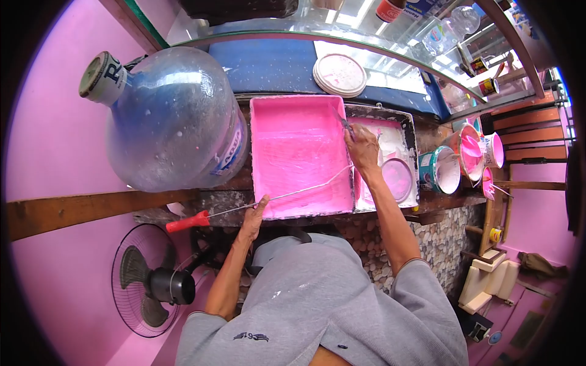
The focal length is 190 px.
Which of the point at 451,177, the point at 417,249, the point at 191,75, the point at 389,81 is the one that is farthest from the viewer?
the point at 389,81

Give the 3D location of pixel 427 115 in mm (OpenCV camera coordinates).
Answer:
(556, -299, 594)

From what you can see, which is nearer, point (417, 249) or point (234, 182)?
point (417, 249)

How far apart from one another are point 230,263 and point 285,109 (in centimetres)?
46.0

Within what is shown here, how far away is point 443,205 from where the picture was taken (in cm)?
67.0

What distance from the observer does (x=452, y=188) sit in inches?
19.56

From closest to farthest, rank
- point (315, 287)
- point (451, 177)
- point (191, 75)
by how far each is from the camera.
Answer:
1. point (191, 75)
2. point (315, 287)
3. point (451, 177)

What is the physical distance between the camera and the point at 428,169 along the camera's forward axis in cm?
51.7

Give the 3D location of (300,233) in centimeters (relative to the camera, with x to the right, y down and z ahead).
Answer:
(1.6, 11.9, 47.4)

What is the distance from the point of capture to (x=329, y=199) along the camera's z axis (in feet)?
1.748

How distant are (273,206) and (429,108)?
0.725 m

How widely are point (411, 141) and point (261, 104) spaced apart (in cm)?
53.8

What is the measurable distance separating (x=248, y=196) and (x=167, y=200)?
0.258 m

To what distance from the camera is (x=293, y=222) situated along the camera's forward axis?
0.548m

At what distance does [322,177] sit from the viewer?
1.777 ft

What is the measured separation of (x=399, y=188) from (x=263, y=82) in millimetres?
584

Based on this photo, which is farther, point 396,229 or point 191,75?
point 396,229

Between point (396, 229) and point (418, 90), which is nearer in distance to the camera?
point (396, 229)

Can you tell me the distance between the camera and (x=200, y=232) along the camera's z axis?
1253 mm

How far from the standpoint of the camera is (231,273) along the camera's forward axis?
37.9 cm

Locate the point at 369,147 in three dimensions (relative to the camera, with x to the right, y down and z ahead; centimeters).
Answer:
(16.4, -8.6, 37.9)

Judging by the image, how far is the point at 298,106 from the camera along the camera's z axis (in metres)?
0.546

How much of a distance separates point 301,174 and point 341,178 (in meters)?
0.119
